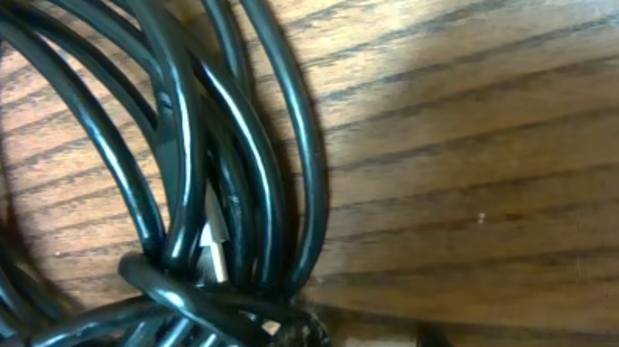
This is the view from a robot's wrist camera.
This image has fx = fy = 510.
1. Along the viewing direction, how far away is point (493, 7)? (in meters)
0.081
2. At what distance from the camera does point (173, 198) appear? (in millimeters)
105
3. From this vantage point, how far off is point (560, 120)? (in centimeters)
8.0
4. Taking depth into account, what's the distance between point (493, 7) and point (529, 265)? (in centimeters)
4.6
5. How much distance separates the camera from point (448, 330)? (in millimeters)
95
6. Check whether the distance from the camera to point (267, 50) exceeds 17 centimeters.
No.
